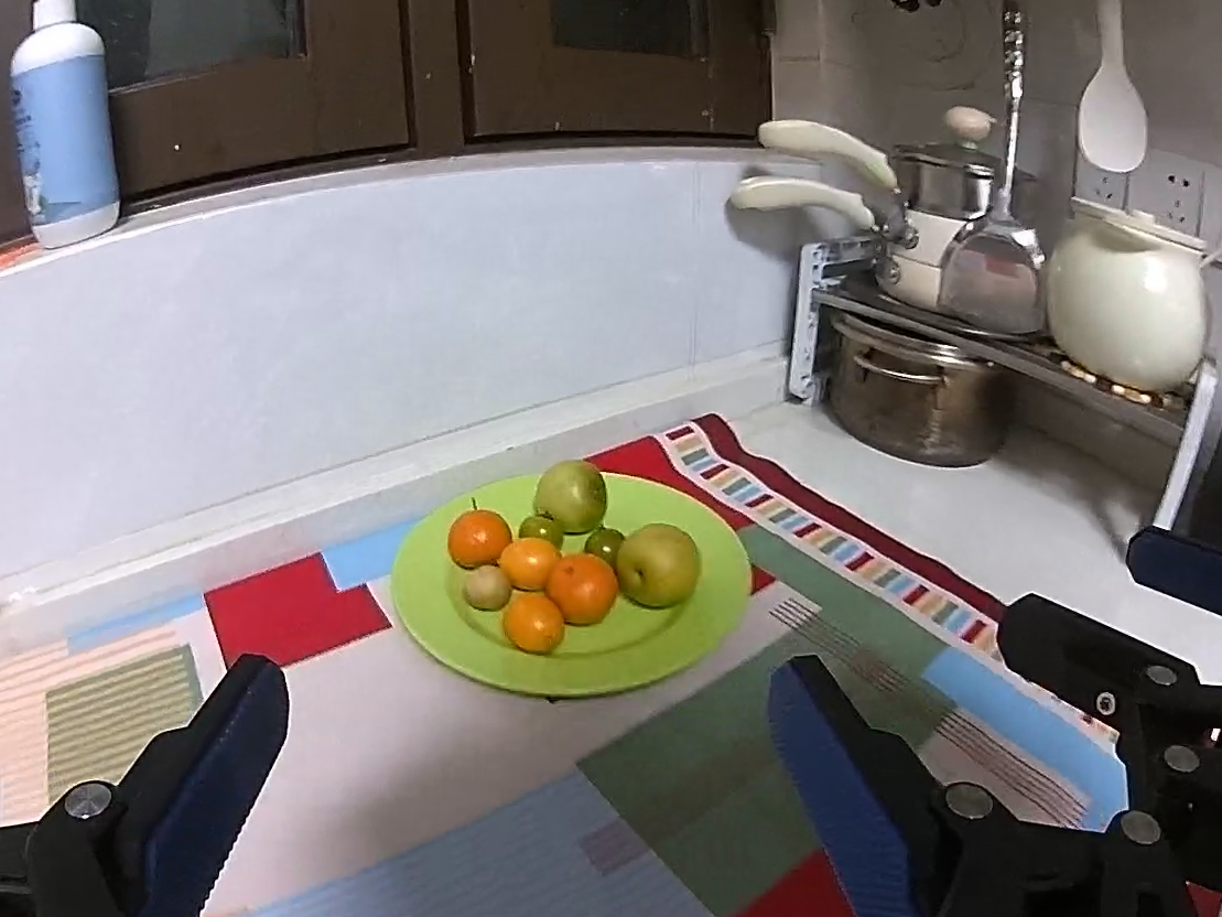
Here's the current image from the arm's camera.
Suppose the image is cut down the middle and the two halves trade places. Would the steel pot at (918, 399) then sit in the right-hand half?
no
Going sideways from the left border of the picture to the soap bottle at (54, 71), would the path cross the green apple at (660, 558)'s horizontal position?
no
If this image were projected onto a thin translucent screen, which side of the green apple would the soap bottle at (54, 71) seem to be on, right or left, to someone standing beside the projector?
left
Measuring in pixels up from the bottom edge of the photo, is the green apple at a greater height than the soap bottle at (54, 71)?
no
Is it false that the green apple is smaller than the steel pot at (918, 399) in real life?
no
